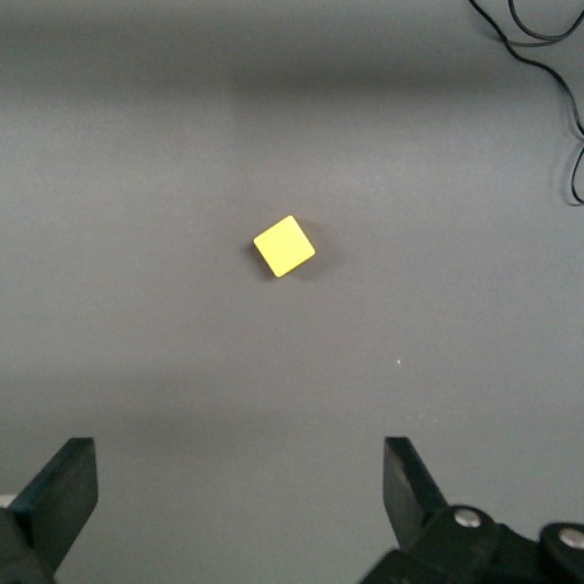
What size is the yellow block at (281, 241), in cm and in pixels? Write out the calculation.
True size ≈ 5.1 cm
Opposite edges: (271, 226), (297, 266)
Size in pixels = √((297 − 271)² + (266 − 226)²) = 48 px
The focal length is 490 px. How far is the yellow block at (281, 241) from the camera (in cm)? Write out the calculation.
Distance = focal length × true size / size in pixels = 490 × 5.1 / 48 = 52.1 cm
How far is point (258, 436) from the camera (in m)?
0.61
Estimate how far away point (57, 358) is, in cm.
61.1
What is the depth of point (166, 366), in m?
0.60
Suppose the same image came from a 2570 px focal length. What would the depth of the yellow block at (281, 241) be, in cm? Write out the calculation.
Distance = focal length × true size / size in pixels = 2570 × 5.1 / 48 = 273.1 cm
